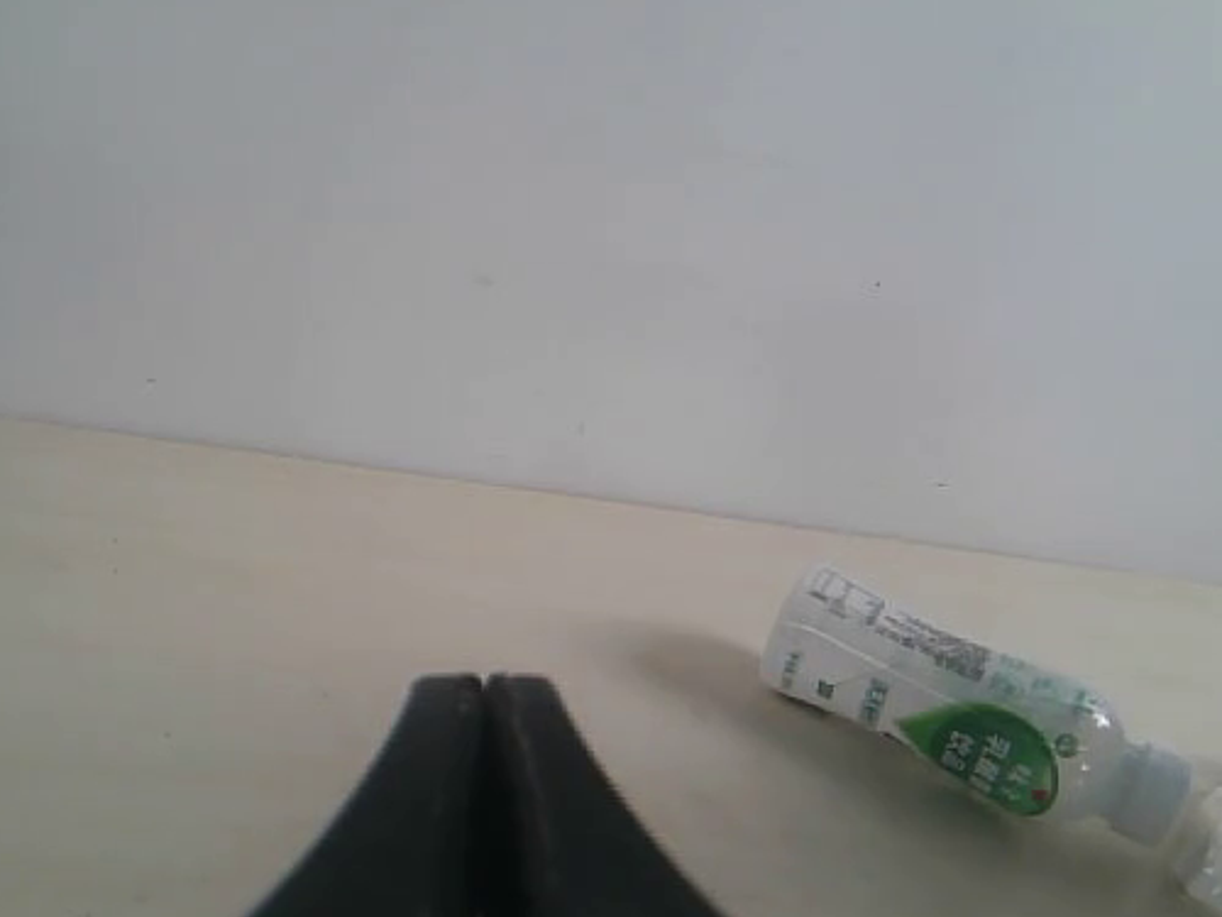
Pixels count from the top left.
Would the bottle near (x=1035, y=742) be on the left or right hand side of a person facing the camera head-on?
left
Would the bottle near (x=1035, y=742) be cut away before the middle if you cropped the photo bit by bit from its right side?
yes
